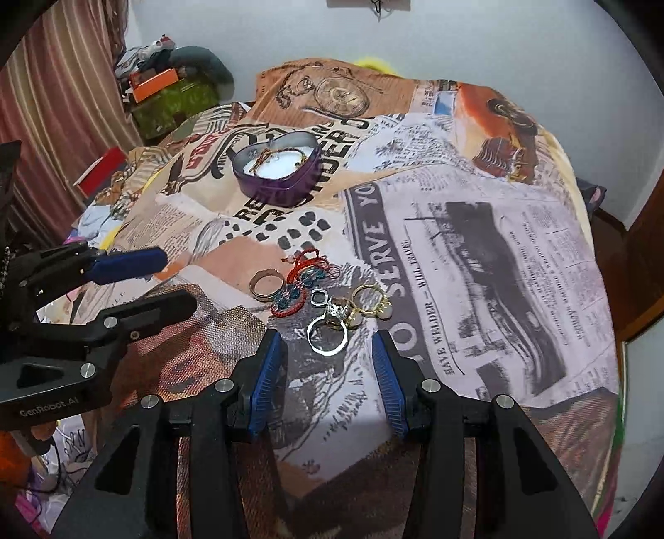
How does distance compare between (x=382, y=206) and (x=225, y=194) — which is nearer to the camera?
(x=382, y=206)

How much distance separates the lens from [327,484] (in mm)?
68

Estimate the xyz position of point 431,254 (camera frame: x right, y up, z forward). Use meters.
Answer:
(0.074, 0.014, 0.165)

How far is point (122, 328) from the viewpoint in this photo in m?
0.085

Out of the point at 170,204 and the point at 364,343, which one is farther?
the point at 170,204

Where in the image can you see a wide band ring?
[266,285]

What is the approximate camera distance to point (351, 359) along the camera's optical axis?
0.119 metres

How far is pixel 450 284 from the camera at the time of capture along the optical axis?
0.147 meters

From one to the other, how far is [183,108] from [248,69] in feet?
1.539

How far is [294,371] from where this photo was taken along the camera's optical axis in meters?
0.114

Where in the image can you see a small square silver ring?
[318,297]

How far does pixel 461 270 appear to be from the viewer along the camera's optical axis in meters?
0.156

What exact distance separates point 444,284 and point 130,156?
45.86 inches

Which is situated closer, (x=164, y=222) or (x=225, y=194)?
(x=164, y=222)

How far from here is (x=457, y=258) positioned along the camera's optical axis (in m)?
0.163

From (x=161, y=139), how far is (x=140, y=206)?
144.7 centimetres

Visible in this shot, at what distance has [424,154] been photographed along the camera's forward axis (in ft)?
0.834

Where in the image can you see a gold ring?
[371,299]

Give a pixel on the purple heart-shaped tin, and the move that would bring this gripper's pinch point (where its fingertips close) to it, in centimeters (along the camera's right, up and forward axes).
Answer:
[277, 174], offset (-5.0, 14.1, 12.4)

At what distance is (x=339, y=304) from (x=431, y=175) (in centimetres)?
15.5

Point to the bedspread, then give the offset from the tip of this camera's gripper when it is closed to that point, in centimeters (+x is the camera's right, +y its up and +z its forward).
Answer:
(477, 257), offset (11.3, 4.9, 3.6)

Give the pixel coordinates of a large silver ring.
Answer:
(327, 339)

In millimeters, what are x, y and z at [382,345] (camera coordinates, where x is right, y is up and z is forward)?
(25, -30, 104)
